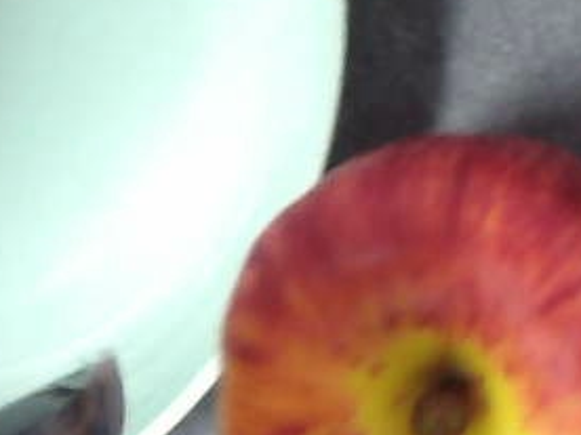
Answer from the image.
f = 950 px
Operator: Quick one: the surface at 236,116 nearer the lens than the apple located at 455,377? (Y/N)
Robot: N
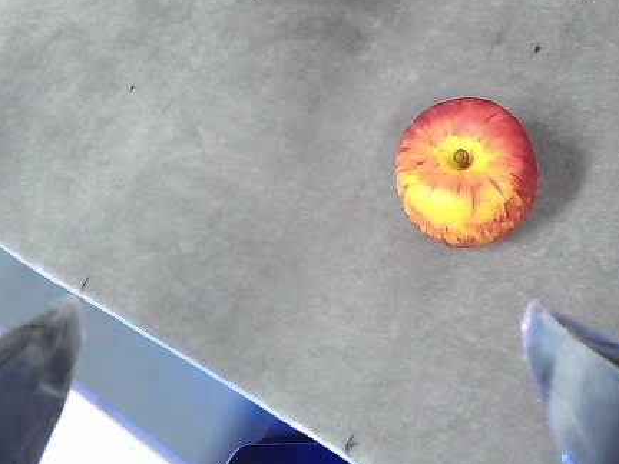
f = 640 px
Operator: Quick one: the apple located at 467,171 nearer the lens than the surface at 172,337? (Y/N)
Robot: Y
